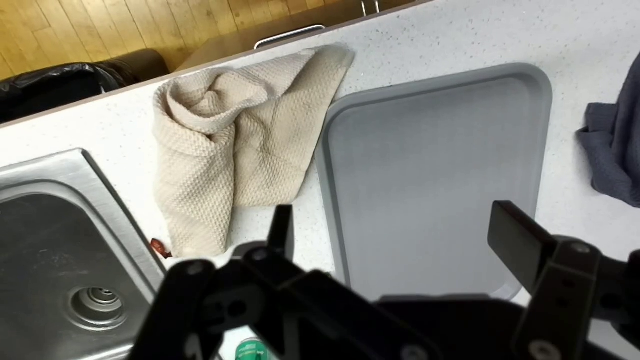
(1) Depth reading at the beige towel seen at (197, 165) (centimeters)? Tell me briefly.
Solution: Maybe 40 cm.
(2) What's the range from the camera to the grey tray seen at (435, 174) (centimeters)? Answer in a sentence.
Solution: It's roughly 49 cm from the lens.
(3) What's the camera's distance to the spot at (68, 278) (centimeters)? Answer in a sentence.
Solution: It's roughly 61 cm from the lens.
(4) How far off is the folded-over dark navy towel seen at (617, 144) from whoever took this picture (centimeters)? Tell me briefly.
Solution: Depth: 49 cm.
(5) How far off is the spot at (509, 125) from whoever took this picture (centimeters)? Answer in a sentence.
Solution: The spot at (509, 125) sits about 47 cm away.
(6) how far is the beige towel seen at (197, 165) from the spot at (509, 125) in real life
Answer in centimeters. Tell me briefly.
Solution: Close to 39 cm.
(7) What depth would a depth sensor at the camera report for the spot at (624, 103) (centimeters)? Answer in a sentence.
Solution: That's 47 cm.
